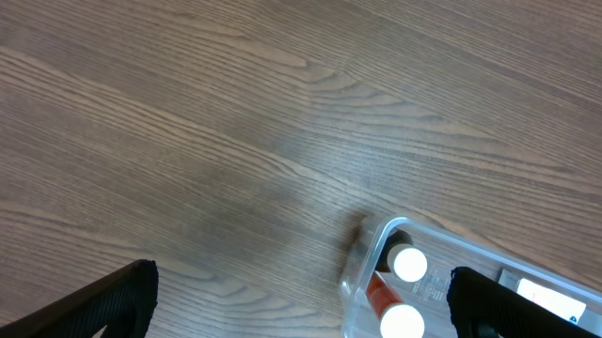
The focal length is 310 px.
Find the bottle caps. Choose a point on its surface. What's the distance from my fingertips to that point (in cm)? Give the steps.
Where the fingertips would meet: pixel (299, 277), depth ≈ 9.5 cm
Bottle caps: pixel (409, 264), depth ≈ 26.2 cm
Forward = object depth - fingertip depth = 26.2 - 9.5 = 16.7 cm
Right of the fingertips ≈ 9.3 cm
Down from the fingertips ≈ 4.8 cm
Straight-line distance = √(forward² + right² + down²) = √(16.7² + 9.3² + 4.8²) = 19.7 cm
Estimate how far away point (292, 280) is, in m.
0.370
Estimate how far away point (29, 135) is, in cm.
35.3
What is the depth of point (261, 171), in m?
0.370
